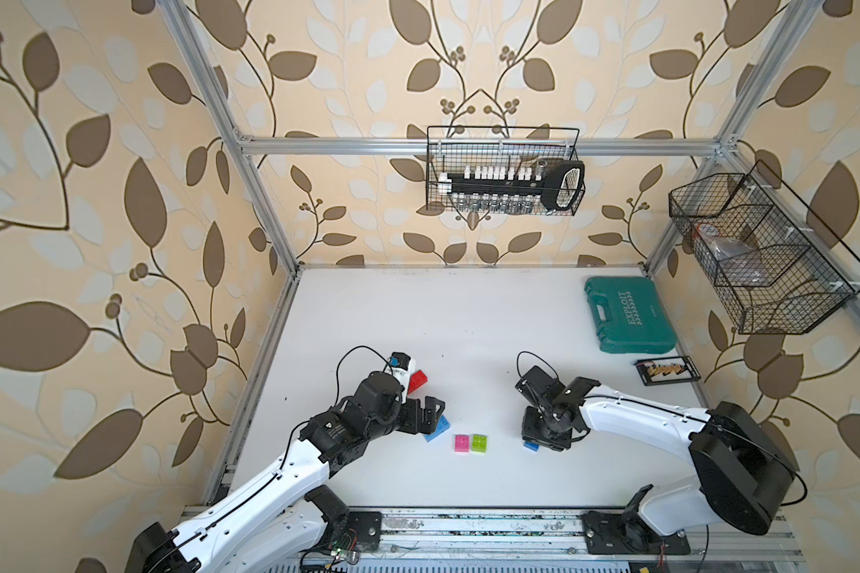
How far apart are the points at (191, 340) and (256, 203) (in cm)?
43.6
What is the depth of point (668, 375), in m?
0.96
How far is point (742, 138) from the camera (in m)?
0.89
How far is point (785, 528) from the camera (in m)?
0.77
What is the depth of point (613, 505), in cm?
78.8
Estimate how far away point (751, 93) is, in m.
0.82
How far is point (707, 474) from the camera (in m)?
0.45
